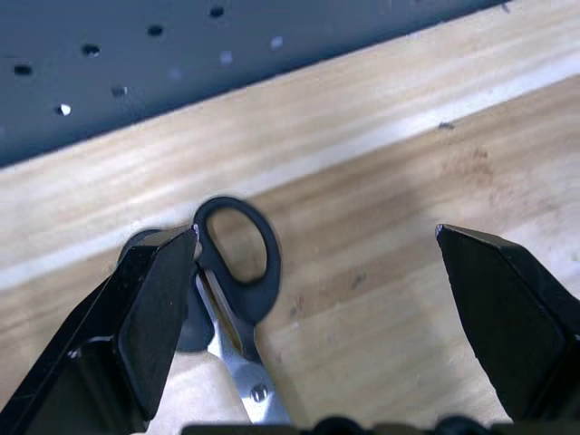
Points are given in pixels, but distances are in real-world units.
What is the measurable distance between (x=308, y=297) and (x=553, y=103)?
6.11 inches

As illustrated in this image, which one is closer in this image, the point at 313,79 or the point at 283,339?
the point at 283,339

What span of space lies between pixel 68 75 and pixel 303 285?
118 mm

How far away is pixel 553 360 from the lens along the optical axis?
61mm

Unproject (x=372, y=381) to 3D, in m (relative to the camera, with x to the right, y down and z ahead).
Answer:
(0.032, 0.063, 0.138)

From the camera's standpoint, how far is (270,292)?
0.478 ft

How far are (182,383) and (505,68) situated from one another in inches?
8.34

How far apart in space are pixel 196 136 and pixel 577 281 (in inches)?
7.03

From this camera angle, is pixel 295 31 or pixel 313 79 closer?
pixel 295 31

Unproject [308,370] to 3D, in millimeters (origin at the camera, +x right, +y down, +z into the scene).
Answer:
(7, 59, 138)

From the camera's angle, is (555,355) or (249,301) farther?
(249,301)

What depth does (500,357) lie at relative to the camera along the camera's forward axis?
0.249 ft

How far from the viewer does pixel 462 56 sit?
0.601 feet

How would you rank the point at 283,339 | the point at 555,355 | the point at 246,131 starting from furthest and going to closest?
the point at 246,131 → the point at 283,339 → the point at 555,355

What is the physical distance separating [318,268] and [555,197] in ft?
0.374

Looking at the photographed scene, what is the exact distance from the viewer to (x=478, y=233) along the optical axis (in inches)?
3.76

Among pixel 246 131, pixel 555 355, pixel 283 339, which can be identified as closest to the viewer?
pixel 555 355

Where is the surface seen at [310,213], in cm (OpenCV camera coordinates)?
(0.9, -0.2, 15.6)

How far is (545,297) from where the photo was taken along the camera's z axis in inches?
2.58

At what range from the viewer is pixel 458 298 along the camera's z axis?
0.096 meters

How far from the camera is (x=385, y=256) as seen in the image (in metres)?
0.152

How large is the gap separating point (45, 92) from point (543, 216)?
0.688ft

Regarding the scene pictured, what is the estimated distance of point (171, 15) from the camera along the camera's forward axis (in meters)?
0.122
